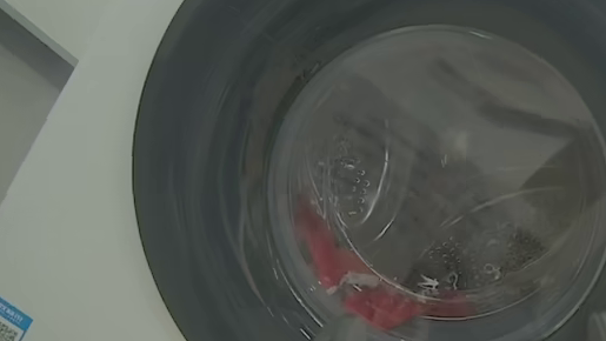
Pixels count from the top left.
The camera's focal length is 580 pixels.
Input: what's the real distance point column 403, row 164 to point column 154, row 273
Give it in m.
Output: Approximately 0.180 metres.
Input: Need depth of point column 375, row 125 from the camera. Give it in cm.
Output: About 39.9 centimetres.
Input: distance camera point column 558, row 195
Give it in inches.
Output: Approximately 14.5 inches.
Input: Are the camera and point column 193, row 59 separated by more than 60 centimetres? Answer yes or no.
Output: no
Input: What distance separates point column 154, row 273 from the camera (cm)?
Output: Roughly 41.3 centimetres from the viewpoint.
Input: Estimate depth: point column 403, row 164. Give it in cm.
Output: 40.6 centimetres.
